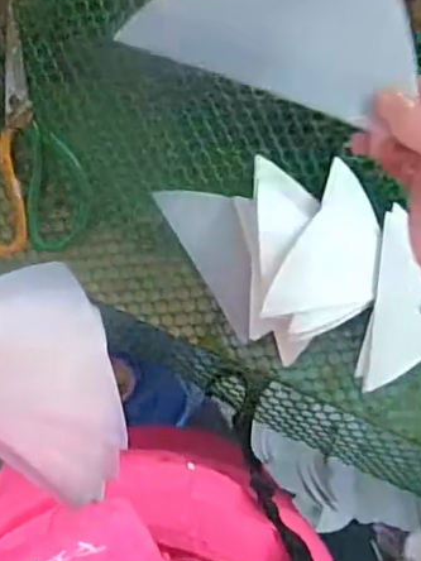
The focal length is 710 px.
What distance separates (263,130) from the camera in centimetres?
59.6

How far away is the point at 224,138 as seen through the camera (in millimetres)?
593

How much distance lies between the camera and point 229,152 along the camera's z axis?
594mm

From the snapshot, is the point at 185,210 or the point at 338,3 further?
the point at 185,210

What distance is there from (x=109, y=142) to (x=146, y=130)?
3.2cm

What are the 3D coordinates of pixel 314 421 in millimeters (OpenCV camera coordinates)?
(91, 126, 643)

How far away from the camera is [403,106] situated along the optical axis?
0.313 metres

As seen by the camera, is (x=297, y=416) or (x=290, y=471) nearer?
(x=297, y=416)

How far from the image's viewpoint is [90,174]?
0.583 meters

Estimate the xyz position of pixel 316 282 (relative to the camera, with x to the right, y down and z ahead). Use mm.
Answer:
(82, 2, 571)

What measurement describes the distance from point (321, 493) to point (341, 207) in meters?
0.916

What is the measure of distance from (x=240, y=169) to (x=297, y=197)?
0.053 meters

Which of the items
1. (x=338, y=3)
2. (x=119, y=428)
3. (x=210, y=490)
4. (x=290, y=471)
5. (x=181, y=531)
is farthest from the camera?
(x=290, y=471)

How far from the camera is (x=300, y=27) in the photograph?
29.9 centimetres

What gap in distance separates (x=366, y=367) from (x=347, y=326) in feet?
0.142

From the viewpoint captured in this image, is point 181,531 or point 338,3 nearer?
point 338,3

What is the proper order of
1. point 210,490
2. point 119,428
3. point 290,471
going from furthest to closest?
point 290,471 → point 210,490 → point 119,428

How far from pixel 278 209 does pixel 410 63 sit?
0.262 metres

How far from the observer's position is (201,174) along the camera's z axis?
0.594 metres

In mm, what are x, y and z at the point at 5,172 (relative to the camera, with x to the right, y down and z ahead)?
(-167, -88, 570)

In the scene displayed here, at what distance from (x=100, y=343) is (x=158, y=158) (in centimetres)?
23.7

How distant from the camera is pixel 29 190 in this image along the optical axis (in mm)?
572

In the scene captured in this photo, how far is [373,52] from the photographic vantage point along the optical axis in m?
0.308
